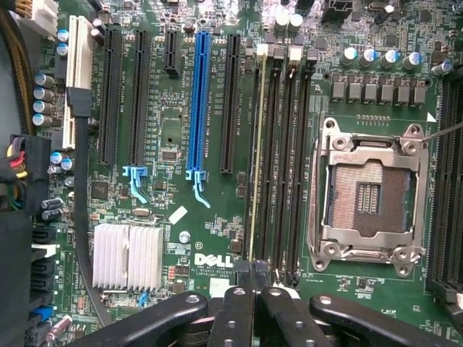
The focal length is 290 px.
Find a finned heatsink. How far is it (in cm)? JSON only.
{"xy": [128, 254], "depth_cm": 19.1}
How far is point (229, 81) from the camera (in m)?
0.188
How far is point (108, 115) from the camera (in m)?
0.190
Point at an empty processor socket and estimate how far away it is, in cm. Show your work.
Pixel: (369, 191)
Endpoints: (364, 262), (373, 135)
Size in pixels = √((373 − 364)² + (262 − 135)²) = 127 px
True size ≈ 8.4 cm
Depth = focal length × true size ÷ size in pixels = 290 × 8.4 ÷ 127 = 19.2 cm
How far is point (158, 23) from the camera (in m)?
0.194
